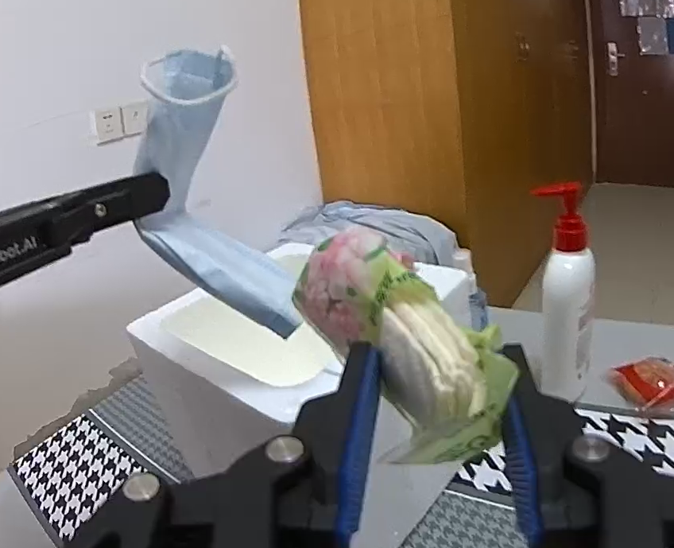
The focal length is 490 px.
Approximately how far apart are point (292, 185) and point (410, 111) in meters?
0.497

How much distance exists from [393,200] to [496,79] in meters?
0.587

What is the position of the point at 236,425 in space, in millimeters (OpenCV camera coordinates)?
(-57, 81, 253)

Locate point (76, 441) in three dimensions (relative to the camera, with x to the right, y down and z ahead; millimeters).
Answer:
(-296, 186, 464)

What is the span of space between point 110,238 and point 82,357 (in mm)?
323

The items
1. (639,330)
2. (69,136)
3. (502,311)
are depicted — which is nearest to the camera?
(639,330)

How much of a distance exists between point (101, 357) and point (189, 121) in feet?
3.932

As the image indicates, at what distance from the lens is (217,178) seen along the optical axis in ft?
4.760

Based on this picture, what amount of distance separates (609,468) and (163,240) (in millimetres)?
207

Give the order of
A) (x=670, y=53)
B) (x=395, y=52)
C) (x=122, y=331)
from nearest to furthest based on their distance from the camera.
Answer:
(x=122, y=331) < (x=395, y=52) < (x=670, y=53)

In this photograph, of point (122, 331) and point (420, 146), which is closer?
point (122, 331)

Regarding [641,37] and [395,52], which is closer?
[395,52]

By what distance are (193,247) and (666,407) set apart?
0.386 meters

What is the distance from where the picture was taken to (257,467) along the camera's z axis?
0.077 m

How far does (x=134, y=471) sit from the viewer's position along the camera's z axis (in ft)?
1.373

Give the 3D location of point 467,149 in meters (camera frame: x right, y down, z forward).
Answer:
(0.407, -0.394, 1.462)

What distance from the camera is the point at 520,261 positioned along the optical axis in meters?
2.045

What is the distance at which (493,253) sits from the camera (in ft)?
5.783

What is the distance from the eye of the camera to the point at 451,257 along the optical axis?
151.8cm

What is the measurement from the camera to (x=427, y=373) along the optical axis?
10.1 cm

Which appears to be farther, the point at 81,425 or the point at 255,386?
the point at 81,425

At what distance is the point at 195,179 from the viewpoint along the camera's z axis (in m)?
1.390

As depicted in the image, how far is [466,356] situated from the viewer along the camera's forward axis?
10.3cm
